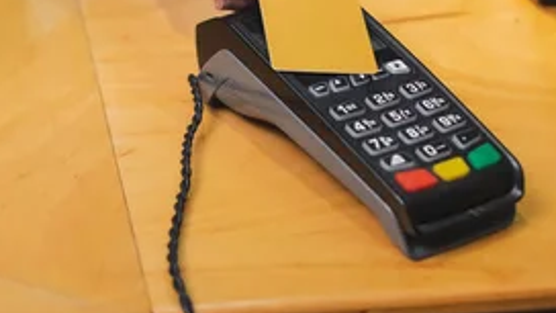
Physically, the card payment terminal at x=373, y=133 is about 18.4 cm in length.
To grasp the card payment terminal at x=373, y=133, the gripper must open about 7.2 cm.
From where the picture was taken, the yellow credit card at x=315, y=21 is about 97.5 cm away.
